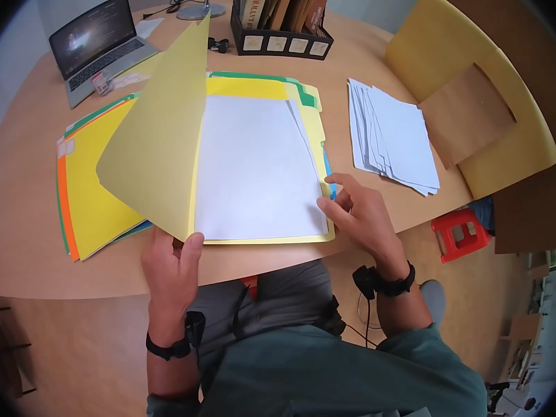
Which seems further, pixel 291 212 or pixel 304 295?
pixel 304 295

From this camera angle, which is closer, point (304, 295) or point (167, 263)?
point (167, 263)

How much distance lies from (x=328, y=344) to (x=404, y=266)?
19.1 cm

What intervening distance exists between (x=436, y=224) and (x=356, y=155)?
163.1cm

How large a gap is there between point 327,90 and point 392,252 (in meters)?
0.460

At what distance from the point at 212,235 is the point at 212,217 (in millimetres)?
26

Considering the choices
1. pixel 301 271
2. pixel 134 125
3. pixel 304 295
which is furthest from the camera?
pixel 301 271

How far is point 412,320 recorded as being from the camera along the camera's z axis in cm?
28.2

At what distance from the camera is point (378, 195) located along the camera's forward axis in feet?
0.979

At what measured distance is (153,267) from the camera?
0.224m

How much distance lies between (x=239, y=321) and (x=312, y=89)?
0.564m

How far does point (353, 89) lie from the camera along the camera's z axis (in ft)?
1.725

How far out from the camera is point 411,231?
1486 mm

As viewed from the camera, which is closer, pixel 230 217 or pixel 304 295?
pixel 230 217

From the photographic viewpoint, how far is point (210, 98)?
37.9cm

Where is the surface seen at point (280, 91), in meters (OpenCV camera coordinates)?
(0.005, -0.262, 0.427)

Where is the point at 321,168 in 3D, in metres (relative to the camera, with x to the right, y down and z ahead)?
(0.078, -0.073, 0.376)

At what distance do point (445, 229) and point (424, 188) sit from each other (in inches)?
58.55

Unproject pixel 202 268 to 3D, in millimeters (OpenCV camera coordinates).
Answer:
(-114, 90, 299)

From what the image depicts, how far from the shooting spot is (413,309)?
28.6 cm

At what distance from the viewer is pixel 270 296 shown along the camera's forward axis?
50.9cm

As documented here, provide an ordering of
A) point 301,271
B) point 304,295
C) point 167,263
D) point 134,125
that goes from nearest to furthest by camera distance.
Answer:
point 167,263
point 134,125
point 304,295
point 301,271

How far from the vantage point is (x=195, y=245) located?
0.772ft
